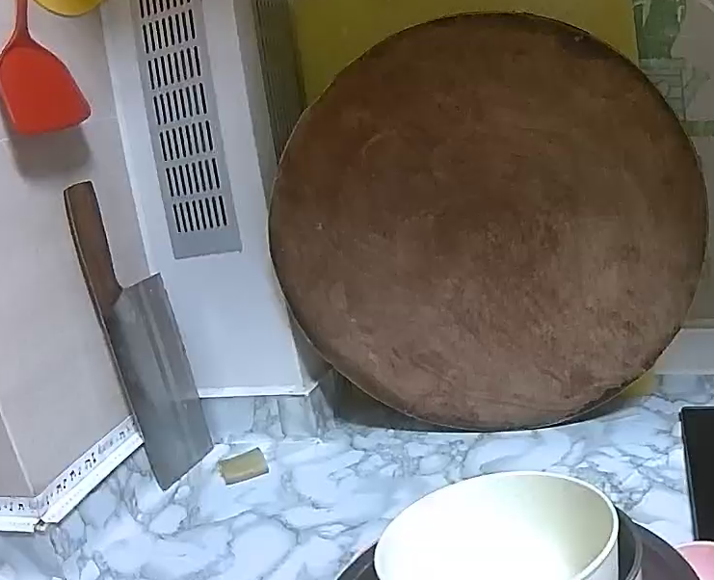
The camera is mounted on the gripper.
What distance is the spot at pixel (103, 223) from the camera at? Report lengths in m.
~0.64 m
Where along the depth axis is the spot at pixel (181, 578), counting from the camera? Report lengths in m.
~0.50 m
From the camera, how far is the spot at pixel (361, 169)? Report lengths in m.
~0.59 m
